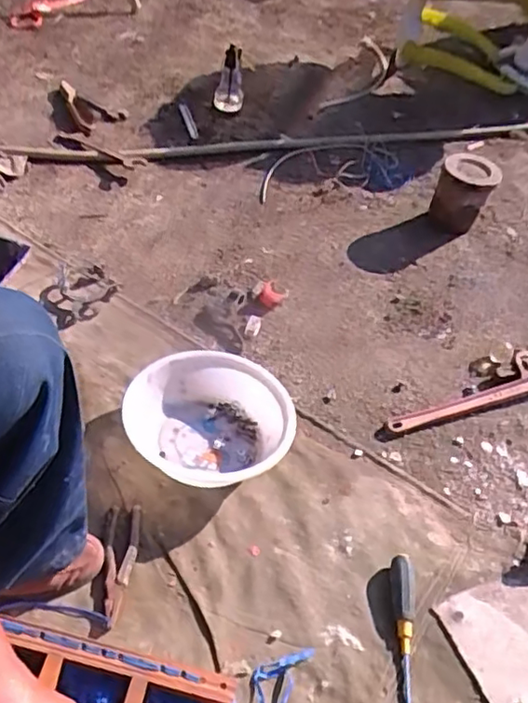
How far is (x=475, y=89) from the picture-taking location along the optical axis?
2.007 m

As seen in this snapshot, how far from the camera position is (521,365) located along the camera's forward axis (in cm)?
117.4

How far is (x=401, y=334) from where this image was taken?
1.266 m

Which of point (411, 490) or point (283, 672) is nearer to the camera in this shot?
point (283, 672)

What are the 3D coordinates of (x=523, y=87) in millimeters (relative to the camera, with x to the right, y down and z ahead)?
(706, -719, 1814)

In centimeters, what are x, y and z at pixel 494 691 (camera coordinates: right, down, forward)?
(28.6, 42.4, 76.6)

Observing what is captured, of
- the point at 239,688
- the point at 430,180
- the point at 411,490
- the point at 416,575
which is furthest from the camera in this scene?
the point at 430,180

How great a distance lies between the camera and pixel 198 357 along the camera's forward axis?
3.395 ft

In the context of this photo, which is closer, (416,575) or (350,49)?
(416,575)

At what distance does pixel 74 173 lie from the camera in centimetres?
159.2

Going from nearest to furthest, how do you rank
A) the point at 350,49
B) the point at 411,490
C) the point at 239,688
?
the point at 239,688, the point at 411,490, the point at 350,49

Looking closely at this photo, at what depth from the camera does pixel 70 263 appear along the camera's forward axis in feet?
4.244

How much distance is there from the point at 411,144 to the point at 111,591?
58.22 inches

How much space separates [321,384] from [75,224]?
27.70 inches

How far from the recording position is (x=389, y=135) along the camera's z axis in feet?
6.010

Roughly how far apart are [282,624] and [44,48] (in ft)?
6.703

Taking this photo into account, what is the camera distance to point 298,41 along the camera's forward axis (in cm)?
250.8

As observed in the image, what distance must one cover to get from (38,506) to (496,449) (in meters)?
0.762

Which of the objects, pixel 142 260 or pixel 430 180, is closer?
pixel 142 260

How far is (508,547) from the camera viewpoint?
93.0cm

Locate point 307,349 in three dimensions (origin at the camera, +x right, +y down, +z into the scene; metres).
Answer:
(0.083, -0.002, 1.211)

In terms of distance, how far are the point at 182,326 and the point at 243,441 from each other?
0.322 metres

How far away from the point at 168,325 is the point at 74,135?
80.7 centimetres
